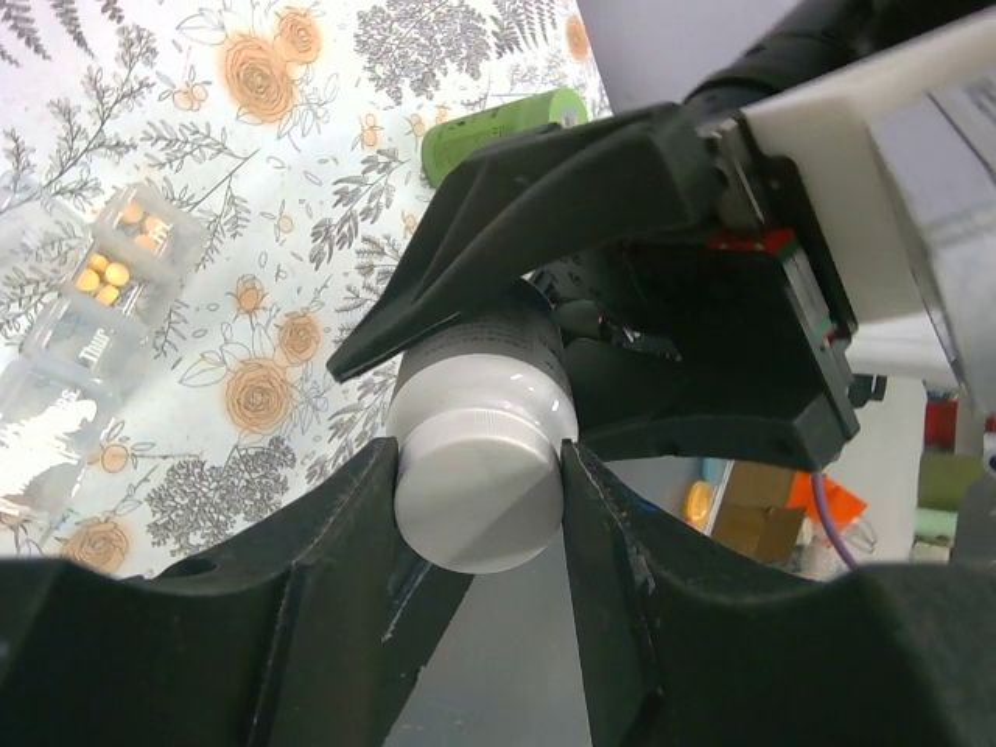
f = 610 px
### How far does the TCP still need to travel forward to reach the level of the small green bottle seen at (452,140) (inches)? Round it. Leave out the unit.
12

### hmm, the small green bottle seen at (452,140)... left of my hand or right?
left

